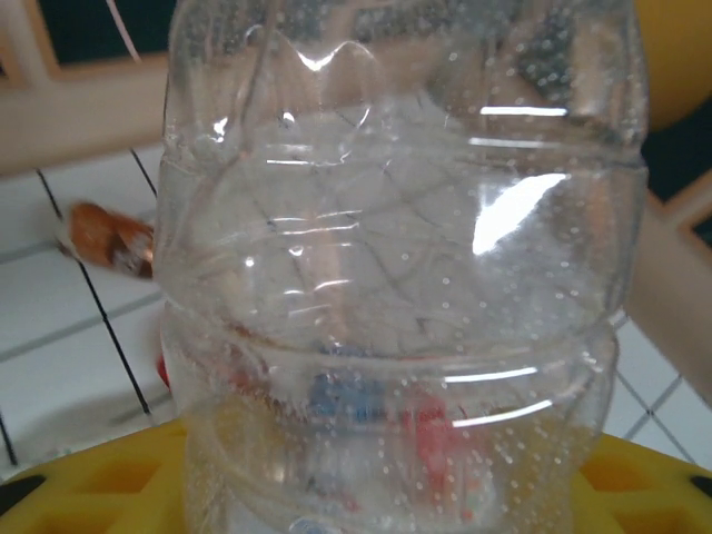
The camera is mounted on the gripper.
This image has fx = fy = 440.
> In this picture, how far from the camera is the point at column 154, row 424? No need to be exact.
Around 0.39 m.
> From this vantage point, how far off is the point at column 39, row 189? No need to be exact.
Around 0.47 m.
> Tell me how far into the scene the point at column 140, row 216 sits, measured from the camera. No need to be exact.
Around 0.49 m.
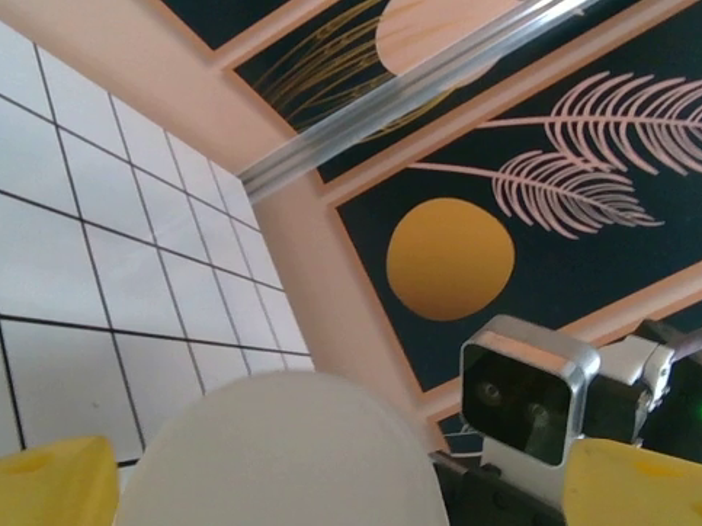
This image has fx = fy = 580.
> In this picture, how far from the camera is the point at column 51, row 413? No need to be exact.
Around 0.34 m.
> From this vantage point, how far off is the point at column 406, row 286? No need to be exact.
Around 0.84 m.
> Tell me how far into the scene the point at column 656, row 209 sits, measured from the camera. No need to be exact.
Around 0.75 m.
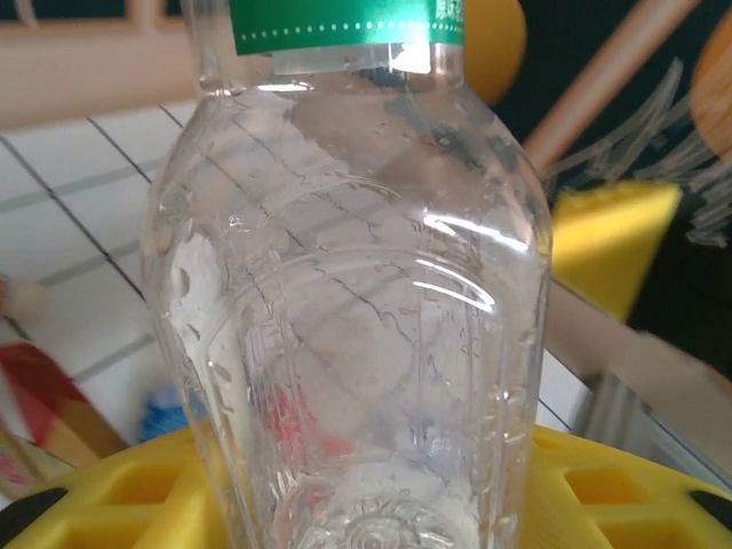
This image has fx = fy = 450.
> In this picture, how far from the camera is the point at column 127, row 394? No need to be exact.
Around 0.39 m.
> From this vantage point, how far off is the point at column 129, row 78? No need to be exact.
Around 0.58 m.
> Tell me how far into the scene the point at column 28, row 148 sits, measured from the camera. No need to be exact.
Around 0.50 m.
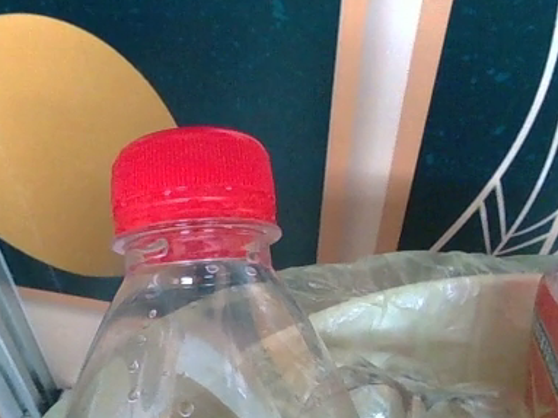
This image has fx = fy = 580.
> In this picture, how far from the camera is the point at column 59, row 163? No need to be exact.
Around 0.32 m.
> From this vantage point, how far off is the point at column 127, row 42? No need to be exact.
Around 0.27 m.
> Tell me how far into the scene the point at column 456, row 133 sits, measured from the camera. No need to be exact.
Around 0.27 m.
